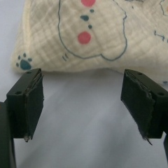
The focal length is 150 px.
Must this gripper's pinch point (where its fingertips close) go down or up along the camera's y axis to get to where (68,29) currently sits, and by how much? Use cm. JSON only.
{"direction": "up", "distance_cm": 4.4}

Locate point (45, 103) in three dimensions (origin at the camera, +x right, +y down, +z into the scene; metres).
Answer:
(-0.033, 0.016, 0.125)

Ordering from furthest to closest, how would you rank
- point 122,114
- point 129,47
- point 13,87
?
point 122,114 → point 129,47 → point 13,87

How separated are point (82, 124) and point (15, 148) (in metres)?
0.05

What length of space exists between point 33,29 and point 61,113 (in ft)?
0.23

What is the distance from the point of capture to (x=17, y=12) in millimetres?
168

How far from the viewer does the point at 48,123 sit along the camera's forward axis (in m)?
0.12

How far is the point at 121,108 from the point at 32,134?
79 mm

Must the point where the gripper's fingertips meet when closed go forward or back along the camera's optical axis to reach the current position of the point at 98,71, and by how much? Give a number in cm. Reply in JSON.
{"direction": "forward", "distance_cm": 3.3}

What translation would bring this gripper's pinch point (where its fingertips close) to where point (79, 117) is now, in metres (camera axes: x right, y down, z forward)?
(-0.006, 0.021, 0.010)

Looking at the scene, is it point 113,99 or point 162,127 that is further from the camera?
point 113,99

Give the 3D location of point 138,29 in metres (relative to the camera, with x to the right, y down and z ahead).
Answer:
(0.037, -0.038, 0.108)

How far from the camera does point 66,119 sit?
0.12m

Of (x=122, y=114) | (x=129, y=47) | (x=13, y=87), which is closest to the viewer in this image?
(x=13, y=87)

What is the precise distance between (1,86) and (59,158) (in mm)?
77

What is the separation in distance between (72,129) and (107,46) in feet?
0.22

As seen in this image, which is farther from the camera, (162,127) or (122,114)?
(122,114)

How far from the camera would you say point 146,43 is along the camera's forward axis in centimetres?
10.8

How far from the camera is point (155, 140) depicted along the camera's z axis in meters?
0.12

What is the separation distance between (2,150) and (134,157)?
98 millimetres

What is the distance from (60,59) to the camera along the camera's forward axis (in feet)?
0.37

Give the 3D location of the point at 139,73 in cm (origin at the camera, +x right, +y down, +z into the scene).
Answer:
(3.5, -0.6, 9.8)

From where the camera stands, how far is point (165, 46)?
0.12m

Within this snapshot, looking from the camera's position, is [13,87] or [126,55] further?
[126,55]

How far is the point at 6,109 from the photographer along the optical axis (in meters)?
0.07

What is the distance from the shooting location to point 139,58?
10.0 centimetres

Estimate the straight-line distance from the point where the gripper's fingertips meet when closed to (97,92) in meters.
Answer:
0.03
